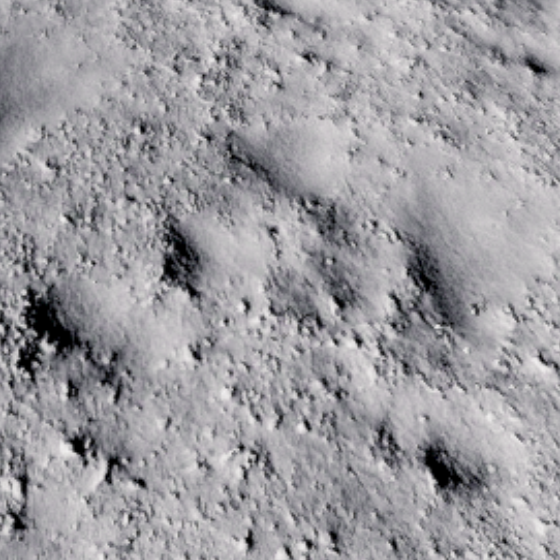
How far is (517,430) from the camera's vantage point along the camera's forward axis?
468 centimetres

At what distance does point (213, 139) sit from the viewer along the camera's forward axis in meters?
5.76

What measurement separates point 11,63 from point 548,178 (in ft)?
16.5

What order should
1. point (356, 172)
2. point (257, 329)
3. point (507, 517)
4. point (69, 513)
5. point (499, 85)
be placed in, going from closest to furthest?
point (69, 513) → point (507, 517) → point (257, 329) → point (356, 172) → point (499, 85)

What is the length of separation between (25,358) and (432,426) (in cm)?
276

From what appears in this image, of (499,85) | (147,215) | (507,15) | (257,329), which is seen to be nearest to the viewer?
(257,329)

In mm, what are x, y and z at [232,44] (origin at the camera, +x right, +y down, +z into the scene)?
(-486, -2418, 6407)

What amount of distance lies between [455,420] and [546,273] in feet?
4.81

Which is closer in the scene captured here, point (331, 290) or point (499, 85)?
point (331, 290)

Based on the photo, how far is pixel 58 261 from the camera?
195 inches

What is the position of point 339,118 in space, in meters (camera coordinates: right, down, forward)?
(0.55, -1.52, 5.98)

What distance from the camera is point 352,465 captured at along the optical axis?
14.7 ft

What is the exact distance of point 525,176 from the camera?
577 centimetres

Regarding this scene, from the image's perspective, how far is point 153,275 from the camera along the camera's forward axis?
4988mm

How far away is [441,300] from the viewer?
5.12 meters

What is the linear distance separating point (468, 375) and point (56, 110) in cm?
405

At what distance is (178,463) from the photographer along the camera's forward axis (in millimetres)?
4344

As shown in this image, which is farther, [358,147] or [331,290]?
[358,147]

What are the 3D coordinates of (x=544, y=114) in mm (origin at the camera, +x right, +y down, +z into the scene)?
(2487, -1594, 6158)

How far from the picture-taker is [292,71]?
6.26 m

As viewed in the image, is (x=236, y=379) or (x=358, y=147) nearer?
(x=236, y=379)

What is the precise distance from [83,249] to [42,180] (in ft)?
2.56

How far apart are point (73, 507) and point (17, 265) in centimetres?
177
